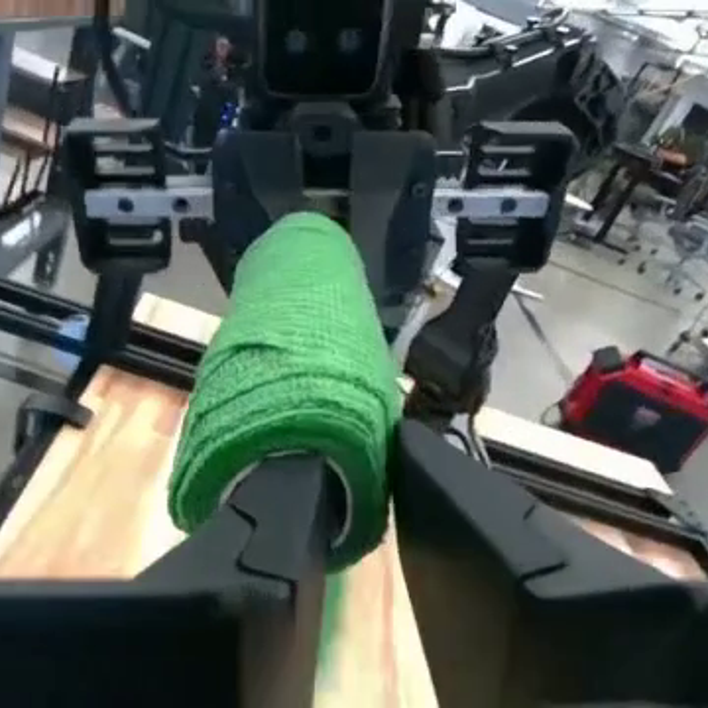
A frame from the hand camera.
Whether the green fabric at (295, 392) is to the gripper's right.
no
